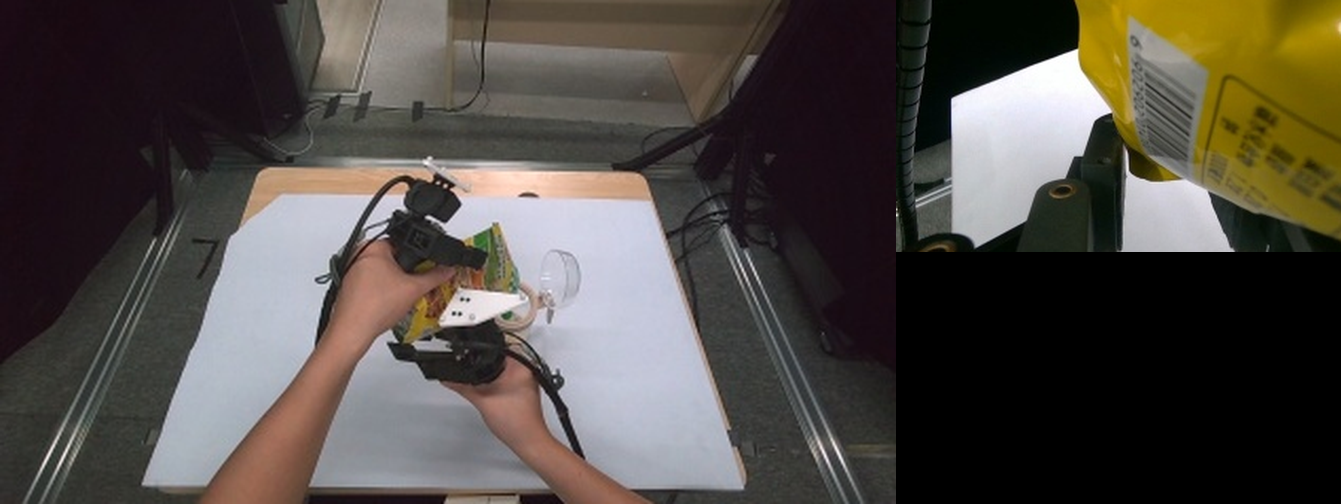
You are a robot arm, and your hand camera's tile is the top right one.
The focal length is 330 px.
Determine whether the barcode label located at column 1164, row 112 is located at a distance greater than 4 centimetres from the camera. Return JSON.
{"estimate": true}
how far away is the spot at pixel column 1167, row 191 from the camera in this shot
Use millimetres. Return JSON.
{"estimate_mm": 248}
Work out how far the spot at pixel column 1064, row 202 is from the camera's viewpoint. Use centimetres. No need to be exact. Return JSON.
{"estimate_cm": 7}
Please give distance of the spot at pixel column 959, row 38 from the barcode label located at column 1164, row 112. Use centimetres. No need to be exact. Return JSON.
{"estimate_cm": 104}
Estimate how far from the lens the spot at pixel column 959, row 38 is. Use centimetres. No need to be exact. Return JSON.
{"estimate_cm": 96}
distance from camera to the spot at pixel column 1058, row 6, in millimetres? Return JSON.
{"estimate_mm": 942}
